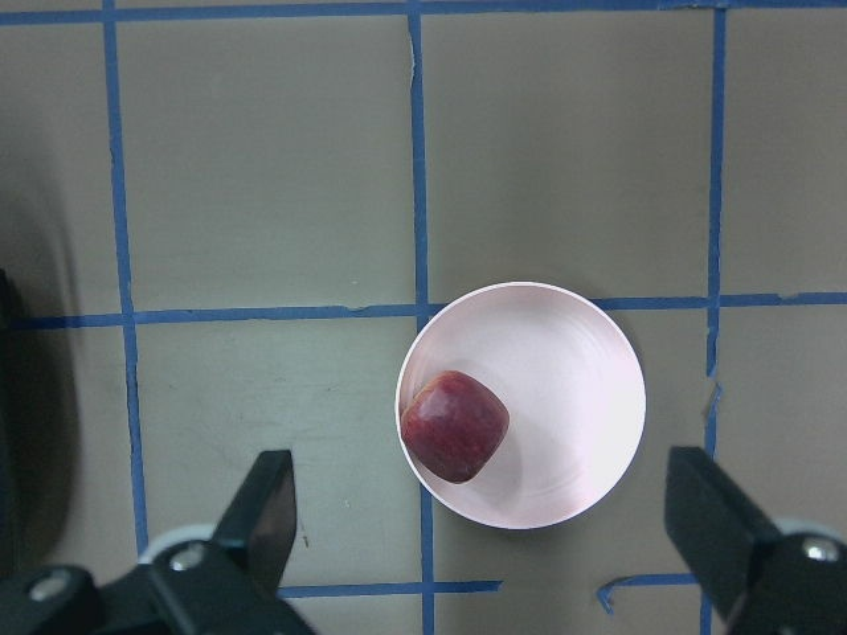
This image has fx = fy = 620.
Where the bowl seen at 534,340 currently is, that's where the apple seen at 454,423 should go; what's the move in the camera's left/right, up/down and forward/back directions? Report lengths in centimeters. right 6.7 centimeters, up 5.6 centimeters, forward 7.0 centimeters
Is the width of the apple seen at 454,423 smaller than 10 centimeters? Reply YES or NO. YES
